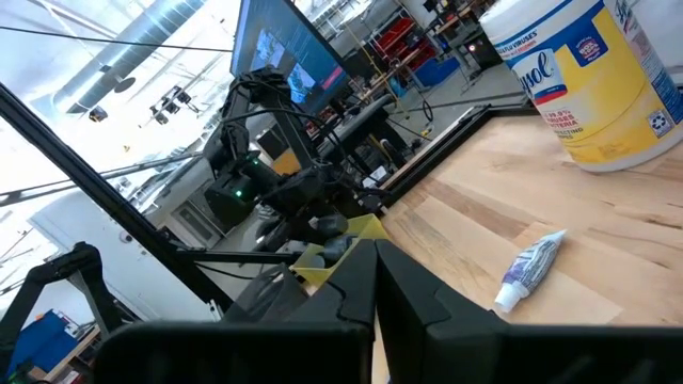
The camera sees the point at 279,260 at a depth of 77.9 centimetres.
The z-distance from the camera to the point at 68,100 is 336.9 centimetres.
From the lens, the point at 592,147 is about 35.9 centimetres away.
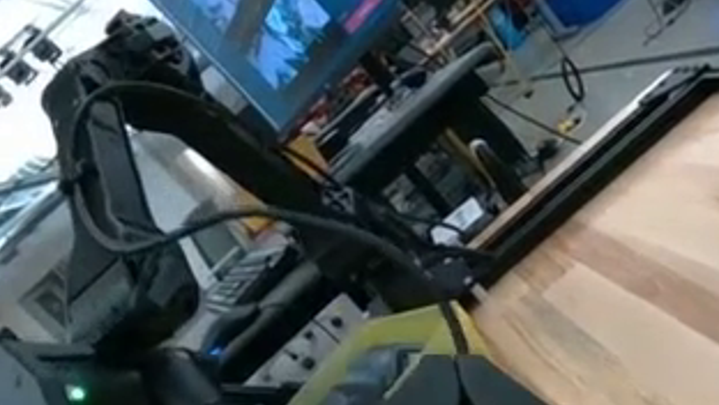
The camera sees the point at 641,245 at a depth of 59.5 centimetres.
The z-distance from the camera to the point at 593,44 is 588.4 centimetres.
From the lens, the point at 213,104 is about 64.8 centimetres away.
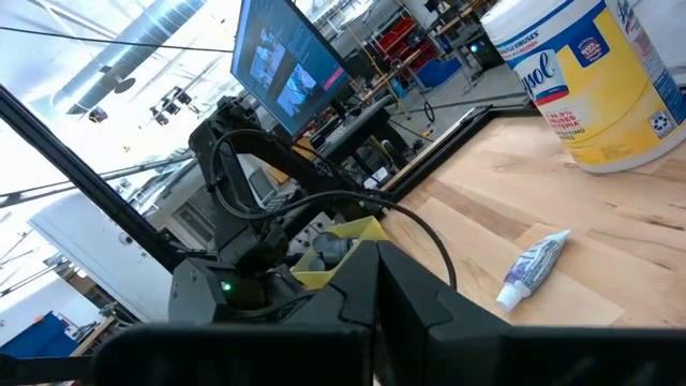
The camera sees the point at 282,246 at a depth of 38.2 centimetres.
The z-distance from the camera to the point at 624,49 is 30.9 centimetres.
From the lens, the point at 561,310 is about 28.8 centimetres away.
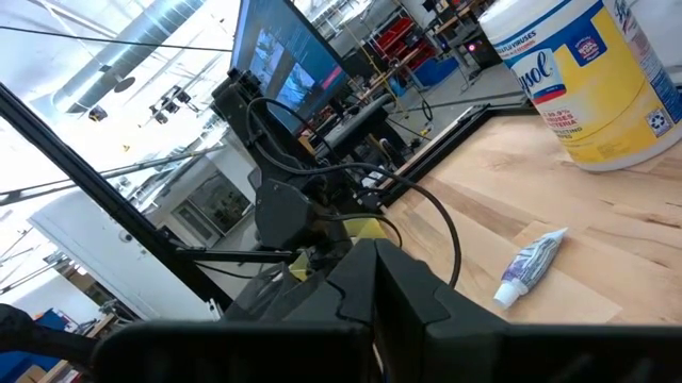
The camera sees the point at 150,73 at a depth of 417.5 centimetres.
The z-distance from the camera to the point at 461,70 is 579.0 centimetres.
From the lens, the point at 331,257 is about 38.7 centimetres away.
